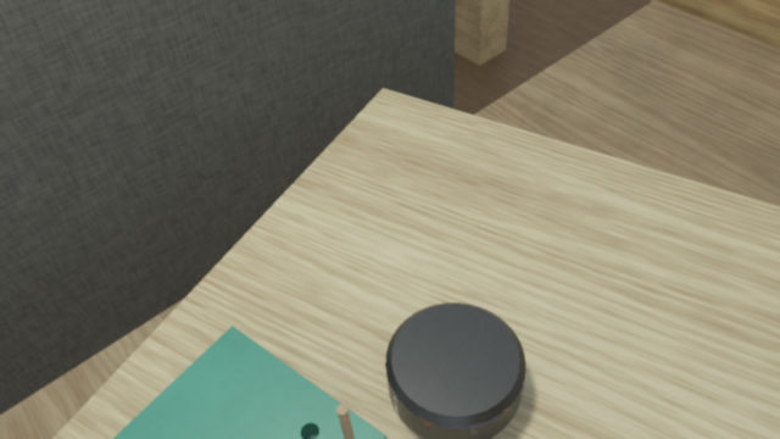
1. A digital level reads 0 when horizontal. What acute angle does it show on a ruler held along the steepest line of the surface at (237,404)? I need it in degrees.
0
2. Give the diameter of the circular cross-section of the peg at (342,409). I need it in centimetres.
0.6
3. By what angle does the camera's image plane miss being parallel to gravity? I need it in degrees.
47
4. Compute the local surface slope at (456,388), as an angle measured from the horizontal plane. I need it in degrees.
0
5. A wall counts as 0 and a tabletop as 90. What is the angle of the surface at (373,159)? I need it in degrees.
90
